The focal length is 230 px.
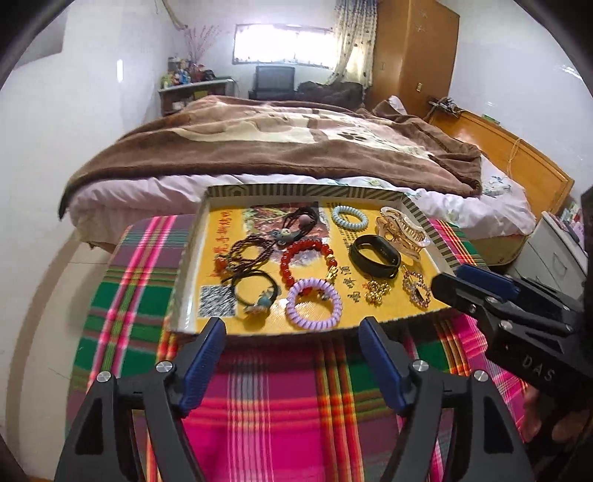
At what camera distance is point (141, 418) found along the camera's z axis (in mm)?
123

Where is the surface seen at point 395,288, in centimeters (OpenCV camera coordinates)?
(11.8, 3.3, 24.5)

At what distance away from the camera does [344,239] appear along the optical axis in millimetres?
295

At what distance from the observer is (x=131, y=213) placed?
45.0 centimetres

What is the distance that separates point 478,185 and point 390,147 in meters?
0.43

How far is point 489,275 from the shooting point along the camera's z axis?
0.422 ft

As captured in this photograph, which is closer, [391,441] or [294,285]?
[391,441]

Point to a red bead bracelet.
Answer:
(308, 260)

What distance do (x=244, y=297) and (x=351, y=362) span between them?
0.12 metres

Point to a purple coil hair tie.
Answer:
[314, 304]

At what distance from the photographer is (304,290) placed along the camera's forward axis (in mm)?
226

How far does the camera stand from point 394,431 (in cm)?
13.7

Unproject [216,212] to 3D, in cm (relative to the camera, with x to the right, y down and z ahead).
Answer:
(-11.3, -6.9, 31.7)

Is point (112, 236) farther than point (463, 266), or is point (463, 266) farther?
point (112, 236)

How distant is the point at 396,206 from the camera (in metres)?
0.37

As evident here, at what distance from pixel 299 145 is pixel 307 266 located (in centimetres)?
57.7

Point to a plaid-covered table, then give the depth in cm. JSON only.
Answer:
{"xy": [282, 400], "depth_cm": 15.7}

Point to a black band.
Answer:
(375, 256)

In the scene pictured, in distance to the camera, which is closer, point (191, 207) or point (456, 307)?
point (456, 307)

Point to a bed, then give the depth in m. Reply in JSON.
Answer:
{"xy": [282, 148], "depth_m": 0.653}

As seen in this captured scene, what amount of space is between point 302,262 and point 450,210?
1.894 ft

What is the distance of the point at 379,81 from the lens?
1659 millimetres
